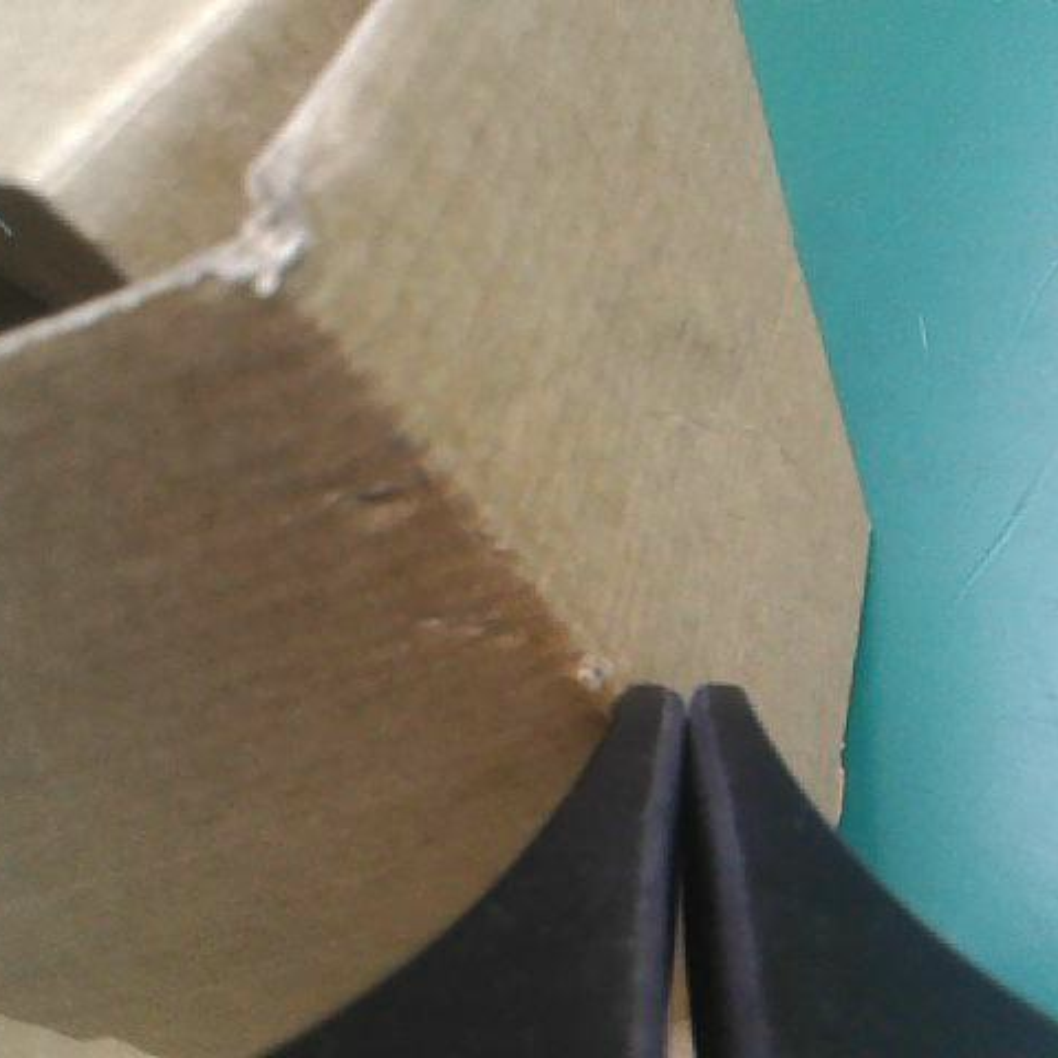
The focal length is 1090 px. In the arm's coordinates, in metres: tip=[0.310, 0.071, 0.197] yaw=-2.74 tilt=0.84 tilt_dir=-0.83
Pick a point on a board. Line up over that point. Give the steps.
Board: at (303, 554)
Where the gripper would land: (882, 863)
Offset right in the image ≈ -0.021 m
Offset up in the image ≈ 0.012 m
Image right, in the arm's axes = (cos(yaw), sin(yaw)) = (cos(-2.74), sin(-2.74)) = (-0.920, -0.391)
Image up, in the arm's axes = (-sin(yaw), cos(yaw)) = (0.391, -0.920)
Move = offset right · image right + offset up · image up = -0.021 · (-0.920, -0.391) + 0.012 · (0.391, -0.920) = (0.024, -0.003) m
Target = tip + move = (0.310, 0.071) + (0.024, -0.003) = (0.334, 0.068) m
Distance to move = √(0.024² + (-0.003)²) = 0.024 m
Lined up to begin with (within 0.02 m)? 0.024 ≥ 0.02, so no
